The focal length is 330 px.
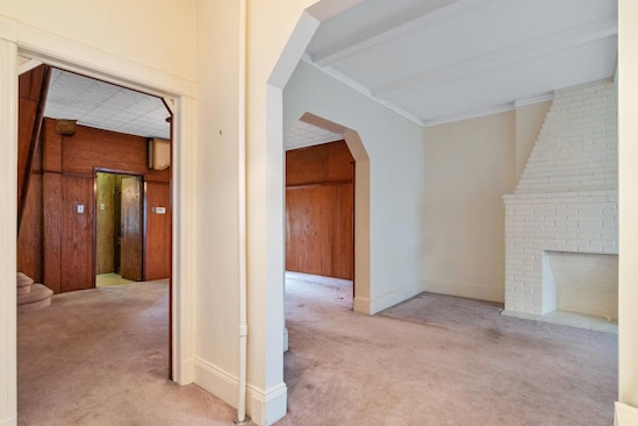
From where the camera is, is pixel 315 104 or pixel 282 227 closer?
pixel 282 227

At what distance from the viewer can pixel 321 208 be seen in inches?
276

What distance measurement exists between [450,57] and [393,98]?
3.71 feet

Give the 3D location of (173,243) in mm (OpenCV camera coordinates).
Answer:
(-1090, 231, 2372)

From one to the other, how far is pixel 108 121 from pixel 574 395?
22.0 ft

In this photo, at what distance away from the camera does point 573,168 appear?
14.0 ft

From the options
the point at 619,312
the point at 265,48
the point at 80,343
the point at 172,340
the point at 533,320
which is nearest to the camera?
the point at 619,312

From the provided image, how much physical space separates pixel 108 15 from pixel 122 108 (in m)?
3.09

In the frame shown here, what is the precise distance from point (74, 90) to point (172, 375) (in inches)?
147

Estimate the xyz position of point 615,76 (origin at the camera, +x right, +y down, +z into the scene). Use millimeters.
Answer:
(3345, -1543, 3958)

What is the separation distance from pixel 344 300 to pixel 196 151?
352 cm

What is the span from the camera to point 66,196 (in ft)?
17.6

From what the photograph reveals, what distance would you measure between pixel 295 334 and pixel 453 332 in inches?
68.5

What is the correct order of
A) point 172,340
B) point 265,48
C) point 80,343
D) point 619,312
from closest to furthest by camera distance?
point 619,312 → point 265,48 → point 172,340 → point 80,343

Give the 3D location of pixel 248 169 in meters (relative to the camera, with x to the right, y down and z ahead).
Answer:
(-0.45, -0.27, 2.04)

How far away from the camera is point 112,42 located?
203 cm

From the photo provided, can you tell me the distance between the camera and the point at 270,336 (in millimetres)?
1969

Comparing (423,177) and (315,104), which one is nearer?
(315,104)

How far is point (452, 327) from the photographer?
3.81 meters

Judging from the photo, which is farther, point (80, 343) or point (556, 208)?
point (556, 208)

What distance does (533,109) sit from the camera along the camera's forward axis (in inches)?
184

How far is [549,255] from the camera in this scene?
4418 mm

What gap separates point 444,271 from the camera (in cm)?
548
